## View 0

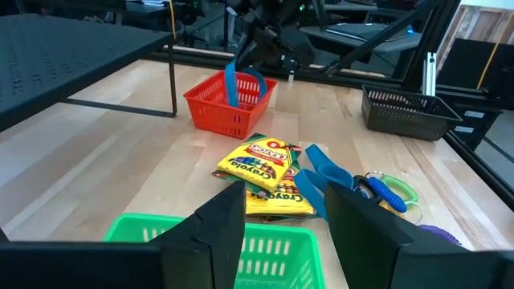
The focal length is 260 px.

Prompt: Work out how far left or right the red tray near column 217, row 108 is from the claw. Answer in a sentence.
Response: The side offset from the fingertips to the red tray near column 217, row 108 works out to 72 millimeters left.

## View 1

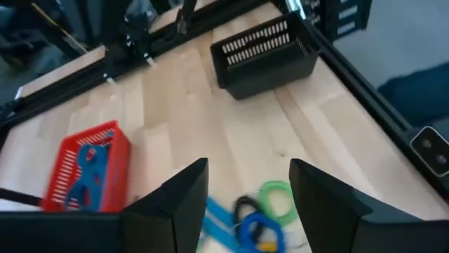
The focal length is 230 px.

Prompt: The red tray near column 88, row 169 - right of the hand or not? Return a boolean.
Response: False

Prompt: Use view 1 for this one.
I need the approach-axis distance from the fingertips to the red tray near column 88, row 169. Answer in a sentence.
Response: Along the tool axis, the red tray near column 88, row 169 sits beyond the tool tip by 229 millimeters.

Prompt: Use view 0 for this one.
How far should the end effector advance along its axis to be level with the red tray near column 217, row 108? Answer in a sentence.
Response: Along the gripper's pointing direction, the red tray near column 217, row 108 lies ahead of the fingertips by 273 millimeters.

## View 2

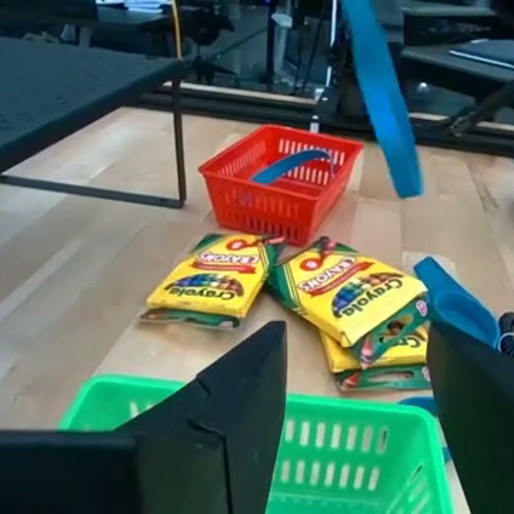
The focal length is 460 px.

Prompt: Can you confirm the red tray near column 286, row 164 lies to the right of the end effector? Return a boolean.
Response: False

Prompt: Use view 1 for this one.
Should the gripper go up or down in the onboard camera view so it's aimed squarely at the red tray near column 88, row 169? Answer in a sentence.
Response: Pointing the TCP at the red tray near column 88, row 169 means moving it in the image down.

